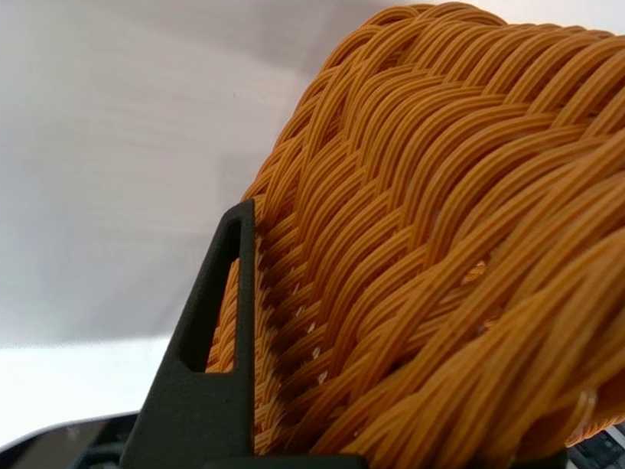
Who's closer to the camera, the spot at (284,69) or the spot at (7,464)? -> The spot at (284,69).
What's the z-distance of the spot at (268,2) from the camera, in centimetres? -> 19.2 centimetres.
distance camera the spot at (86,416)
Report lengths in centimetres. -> 28.0 centimetres.
